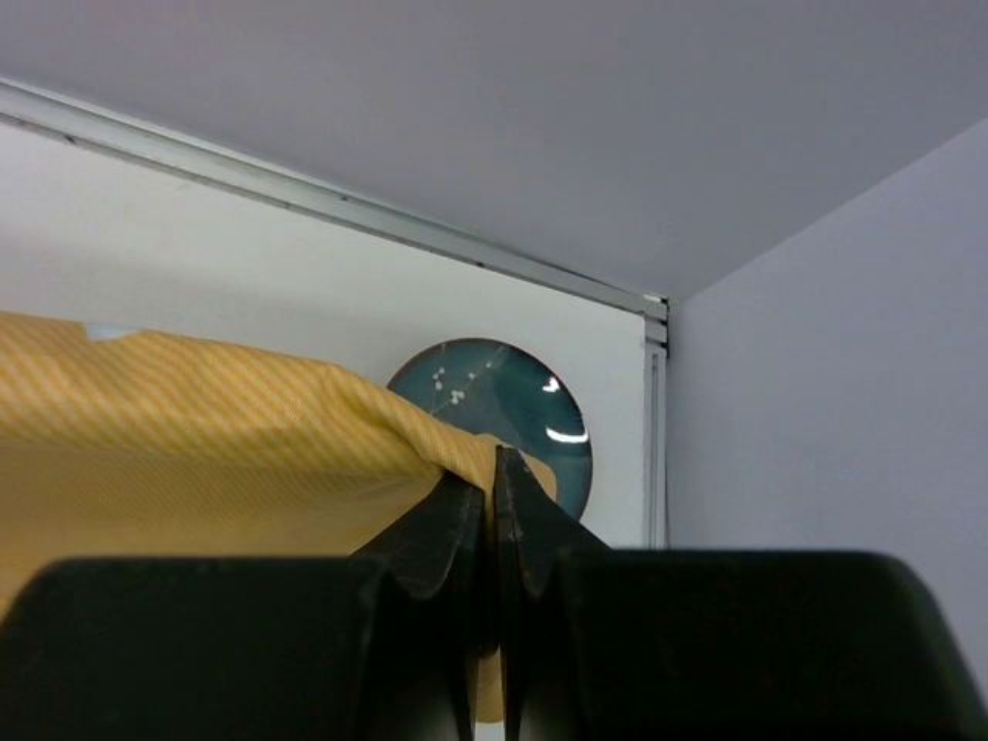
To reach the dark teal plate at pixel [508, 409], which way would the cloth at pixel [201, 431] need to slide across the image, right or left?
(a) right (b) left
a
Versus the dark teal plate at pixel [508, 409], is the cloth at pixel [201, 431] closer or farther in camera depth?
(a) closer (b) farther
a
